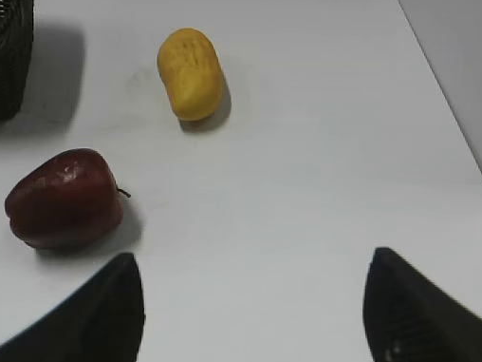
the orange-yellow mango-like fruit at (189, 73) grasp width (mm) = 60
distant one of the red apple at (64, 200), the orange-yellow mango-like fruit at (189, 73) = orange-yellow mango-like fruit
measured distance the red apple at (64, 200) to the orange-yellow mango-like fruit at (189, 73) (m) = 0.19
